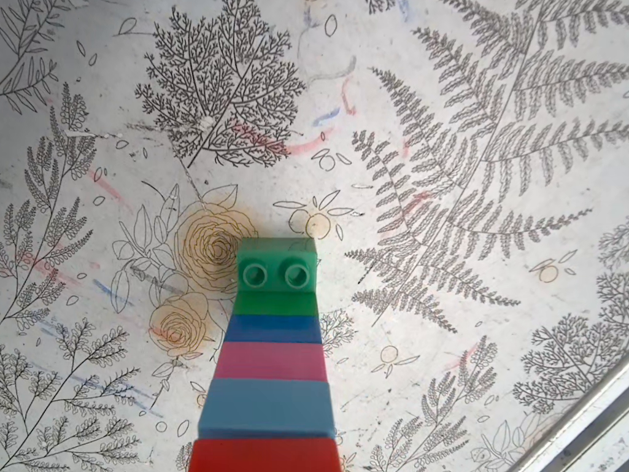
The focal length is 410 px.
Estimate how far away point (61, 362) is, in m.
0.205
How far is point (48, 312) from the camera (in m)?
0.196
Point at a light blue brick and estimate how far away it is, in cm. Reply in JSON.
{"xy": [250, 408], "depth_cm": 9.8}
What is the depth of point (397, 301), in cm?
18.4
